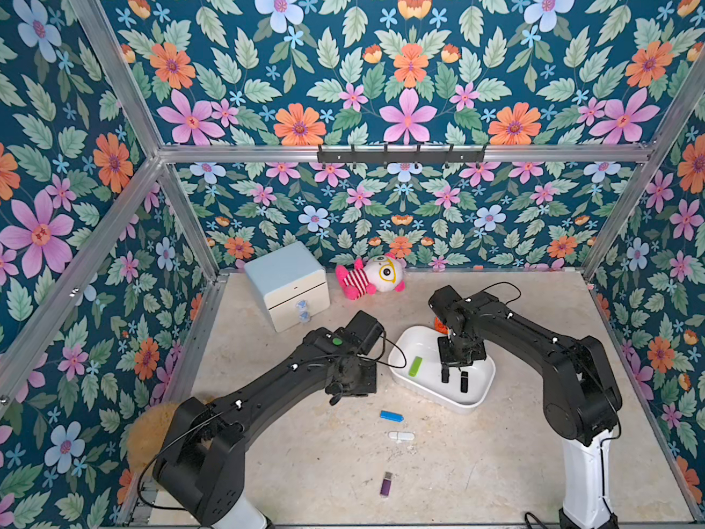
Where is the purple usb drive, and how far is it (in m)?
(385, 488), 0.828 m
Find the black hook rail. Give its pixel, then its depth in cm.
(385, 157), 94.1 cm
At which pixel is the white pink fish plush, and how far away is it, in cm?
(373, 275), 111.9 cm
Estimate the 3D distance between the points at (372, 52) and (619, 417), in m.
0.794
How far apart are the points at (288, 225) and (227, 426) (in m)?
0.787
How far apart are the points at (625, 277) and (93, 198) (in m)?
1.295
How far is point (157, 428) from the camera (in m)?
0.698
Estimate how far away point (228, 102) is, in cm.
87.3
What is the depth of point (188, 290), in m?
1.144
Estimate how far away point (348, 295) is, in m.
1.119
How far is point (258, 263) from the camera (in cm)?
103.1
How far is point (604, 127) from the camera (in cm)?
91.8
